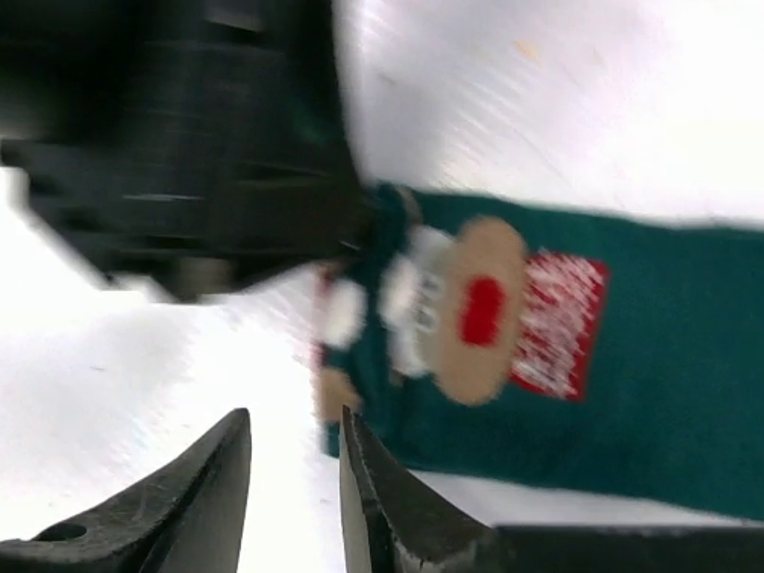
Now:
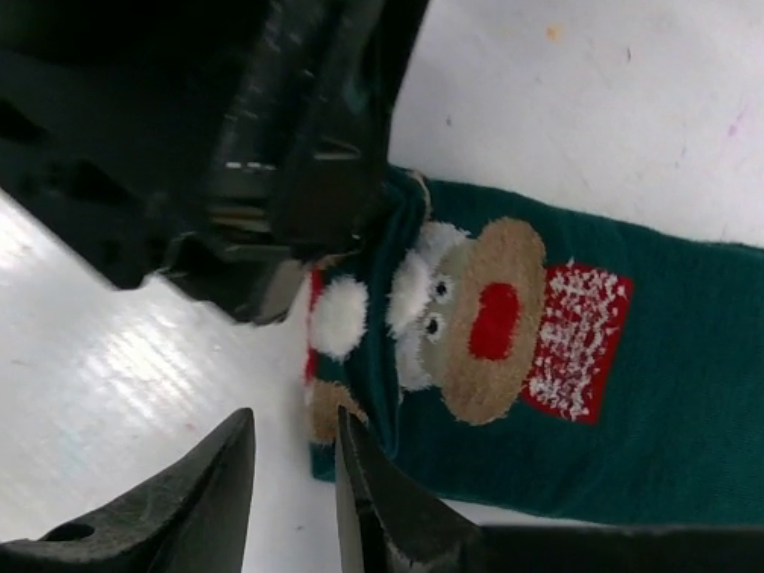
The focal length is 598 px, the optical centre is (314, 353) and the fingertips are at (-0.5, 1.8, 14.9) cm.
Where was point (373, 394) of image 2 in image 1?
[366, 375]
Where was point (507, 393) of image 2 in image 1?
[497, 375]
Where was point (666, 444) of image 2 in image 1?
[654, 418]
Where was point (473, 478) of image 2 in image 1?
[470, 453]
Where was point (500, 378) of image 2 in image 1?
[490, 362]
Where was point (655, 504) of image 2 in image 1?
[646, 475]
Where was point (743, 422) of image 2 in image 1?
[731, 394]
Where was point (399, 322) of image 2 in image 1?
[391, 316]
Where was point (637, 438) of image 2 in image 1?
[624, 413]
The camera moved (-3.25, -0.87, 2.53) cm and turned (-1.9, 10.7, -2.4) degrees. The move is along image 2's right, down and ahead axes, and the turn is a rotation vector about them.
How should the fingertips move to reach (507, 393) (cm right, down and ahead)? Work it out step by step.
Same point in image 1: (497, 375)
Lens distortion: small
With the camera's turn undone = (497, 375) rotated by (1.9, -10.7, 2.4) degrees = (379, 360)
Parallax in x = 379 − 507 = -128 px
Pixels from centre = 379 − 314 = 65 px
Depth = (focal length × move right − pixels from centre × move ahead) ÷ parallax = (598 × (-3.25) − 65 × 2.53) ÷ (-128) = (-1943.5 − 164.45) ÷ (-128) = -2107.95 ÷ (-128) = 16.5 cm
Right of the camera = (x − centre x) × depth ÷ focal length = (507 − 314) × 16.5 ÷ 598 = 5.3 cm
Down from the camera = (y − centre y) × depth ÷ focal length = (393 − 353) × 16.5 ÷ 598 = 1.1 cm
From the fingertips = (right, down, depth) − fingertips = (5.3, 1.1, 16.5) − (-0.5, 1.8, 14.9) = (5.8, -0.7, 1.6) cm
Between the fingers? no
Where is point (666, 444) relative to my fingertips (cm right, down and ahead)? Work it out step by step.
Same point in image 1: (654, 418)
Lens distortion: small
With the camera's turn undone = (654, 418) rotated by (1.9, -10.7, 2.4) degrees = (516, 404)
Parallax in x = 516 − 666 = -150 px
Pixels from centre = 516 − 314 = 202 px
Depth = (focal length × move right − pixels from centre × move ahead) ÷ parallax = (598 × (-3.25) − 202 × 2.53) ÷ (-150) = (-1943.5 − 511.06) ÷ (-150) = -2454.56 ÷ (-150) = 16.4 cm
Right of the camera = (x − centre x) × depth ÷ focal length = (666 − 314) × 16.4 ÷ 598 = 9.7 cm
Down from the camera = (y − centre y) × depth ÷ focal length = (444 − 353) × 16.4 ÷ 598 = 2.5 cm
From the fingertips = (right, down, depth) − fingertips = (9.7, 2.5, 16.4) − (-0.5, 1.8, 14.9) = (10.2, 0.7, 1.5) cm
Between the fingers? no
